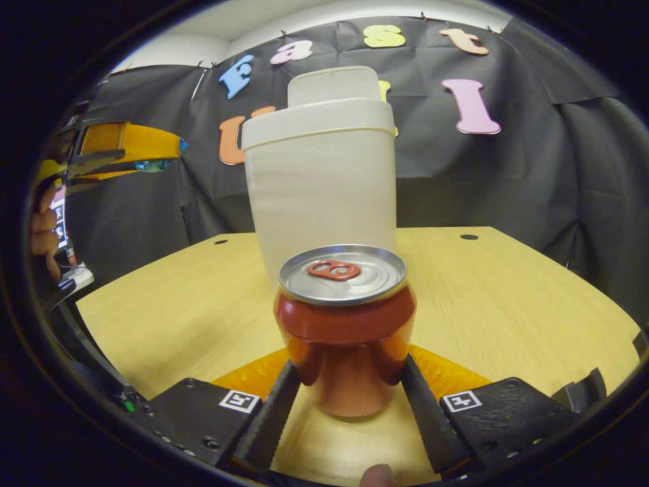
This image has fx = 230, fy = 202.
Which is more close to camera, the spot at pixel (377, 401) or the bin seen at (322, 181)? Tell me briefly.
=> Looks like the spot at pixel (377, 401).
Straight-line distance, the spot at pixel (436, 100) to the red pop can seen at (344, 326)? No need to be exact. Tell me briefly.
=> Estimated: 877 mm.
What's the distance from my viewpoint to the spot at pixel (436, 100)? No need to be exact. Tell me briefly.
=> Its depth is about 553 mm.
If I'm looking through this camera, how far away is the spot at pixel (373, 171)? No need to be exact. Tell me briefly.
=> The camera is 241 mm from the spot at pixel (373, 171).
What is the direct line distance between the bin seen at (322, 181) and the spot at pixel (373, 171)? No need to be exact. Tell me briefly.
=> 62 mm
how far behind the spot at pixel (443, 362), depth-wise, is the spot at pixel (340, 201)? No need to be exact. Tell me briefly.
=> Roughly 161 mm.
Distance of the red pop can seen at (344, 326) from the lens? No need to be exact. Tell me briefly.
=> It's about 76 mm away.
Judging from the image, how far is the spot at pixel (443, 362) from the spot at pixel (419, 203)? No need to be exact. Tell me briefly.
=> They're about 700 mm apart.
